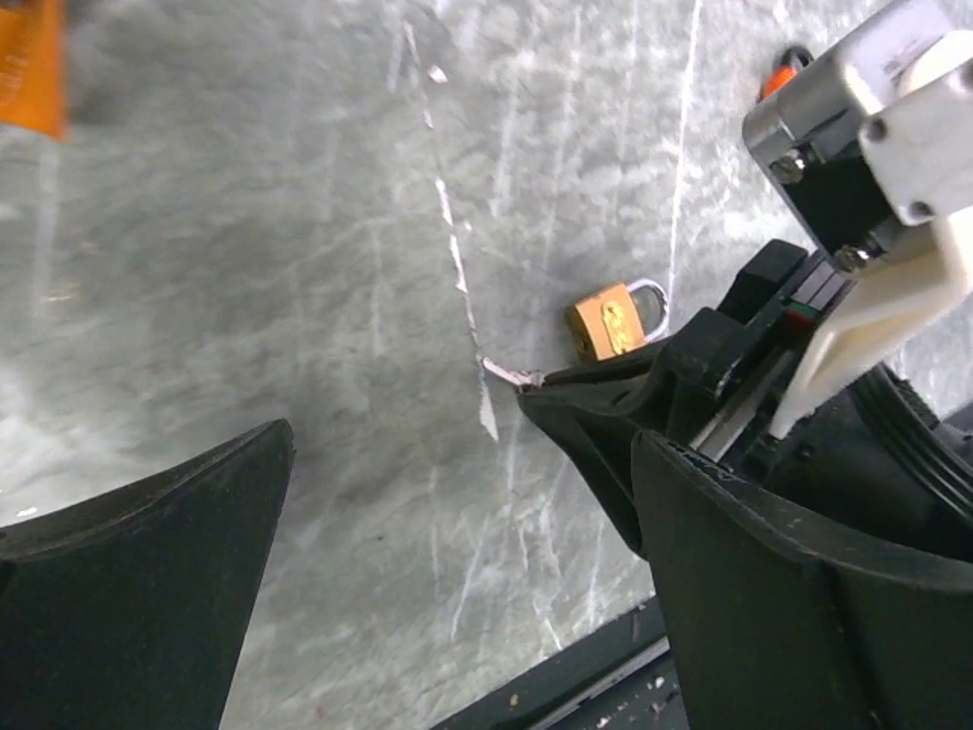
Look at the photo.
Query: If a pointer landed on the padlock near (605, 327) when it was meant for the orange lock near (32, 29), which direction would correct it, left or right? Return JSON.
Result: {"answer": "left"}
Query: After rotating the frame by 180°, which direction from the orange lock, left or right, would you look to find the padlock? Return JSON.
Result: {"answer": "left"}
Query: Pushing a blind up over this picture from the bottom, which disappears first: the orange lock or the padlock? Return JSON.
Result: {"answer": "the padlock"}
